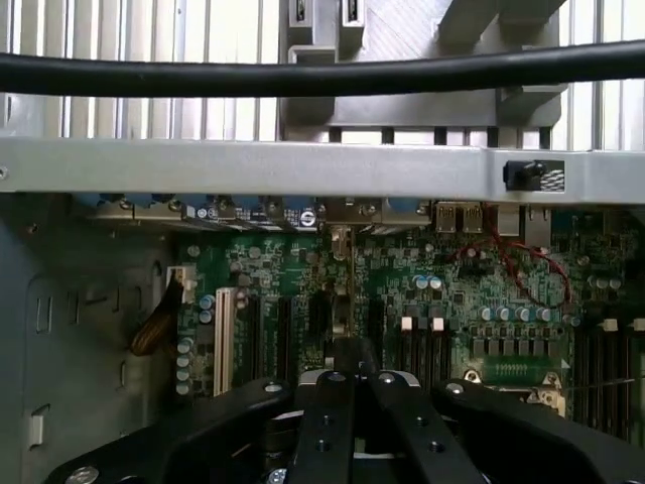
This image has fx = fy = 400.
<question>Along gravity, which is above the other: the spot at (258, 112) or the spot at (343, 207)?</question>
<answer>The spot at (343, 207).</answer>
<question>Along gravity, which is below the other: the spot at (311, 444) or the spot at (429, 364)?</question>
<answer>The spot at (429, 364).</answer>
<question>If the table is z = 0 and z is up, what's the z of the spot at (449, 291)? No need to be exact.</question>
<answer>2 centimetres.</answer>
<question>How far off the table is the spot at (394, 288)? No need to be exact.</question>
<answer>2 centimetres.</answer>
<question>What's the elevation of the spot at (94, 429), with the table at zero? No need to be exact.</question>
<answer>10 centimetres.</answer>
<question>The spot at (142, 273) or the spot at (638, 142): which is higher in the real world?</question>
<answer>The spot at (142, 273).</answer>
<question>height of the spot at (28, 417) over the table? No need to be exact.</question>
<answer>15 centimetres.</answer>
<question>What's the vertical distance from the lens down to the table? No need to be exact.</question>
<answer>29 centimetres.</answer>
